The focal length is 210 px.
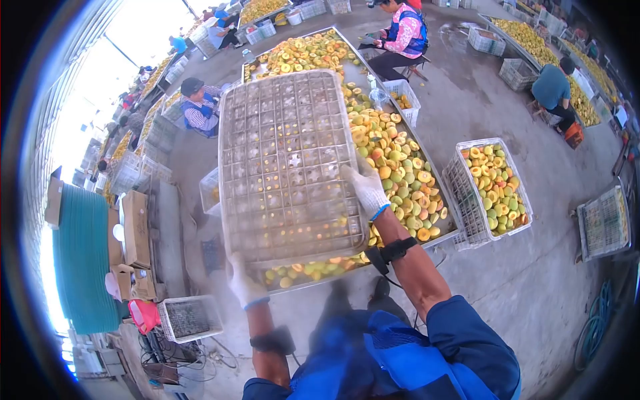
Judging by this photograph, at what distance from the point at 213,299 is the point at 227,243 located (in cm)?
141.7

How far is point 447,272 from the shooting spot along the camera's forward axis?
1.134m

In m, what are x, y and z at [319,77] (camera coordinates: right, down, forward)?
(-0.049, -0.355, 0.493)

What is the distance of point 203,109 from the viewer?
135.0 cm

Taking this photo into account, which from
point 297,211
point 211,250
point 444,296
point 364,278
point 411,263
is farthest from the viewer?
point 211,250

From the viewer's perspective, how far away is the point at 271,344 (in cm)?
36.1

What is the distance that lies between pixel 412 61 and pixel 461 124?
0.668 metres

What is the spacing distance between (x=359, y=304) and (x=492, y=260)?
902mm

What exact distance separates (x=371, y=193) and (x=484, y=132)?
1.421 m

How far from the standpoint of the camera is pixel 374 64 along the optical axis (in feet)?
4.645

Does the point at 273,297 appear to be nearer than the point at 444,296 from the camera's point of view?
No

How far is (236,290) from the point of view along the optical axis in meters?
0.402

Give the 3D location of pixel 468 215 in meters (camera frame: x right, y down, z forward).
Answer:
(0.672, 0.059, 0.896)

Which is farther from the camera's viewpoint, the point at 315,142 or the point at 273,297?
the point at 273,297

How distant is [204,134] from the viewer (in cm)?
178.6

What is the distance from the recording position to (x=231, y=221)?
1.459 ft

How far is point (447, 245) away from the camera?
3.816 feet

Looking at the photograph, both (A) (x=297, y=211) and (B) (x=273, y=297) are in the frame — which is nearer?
(A) (x=297, y=211)

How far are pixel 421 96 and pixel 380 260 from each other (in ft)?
5.283

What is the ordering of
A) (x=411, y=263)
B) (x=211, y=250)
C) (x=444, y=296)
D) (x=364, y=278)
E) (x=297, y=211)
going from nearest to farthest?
(x=444, y=296)
(x=411, y=263)
(x=297, y=211)
(x=364, y=278)
(x=211, y=250)

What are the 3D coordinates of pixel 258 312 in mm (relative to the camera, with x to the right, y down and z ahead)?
(-181, 249, 398)

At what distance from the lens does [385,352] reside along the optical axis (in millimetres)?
221

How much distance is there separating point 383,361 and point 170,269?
7.979 feet
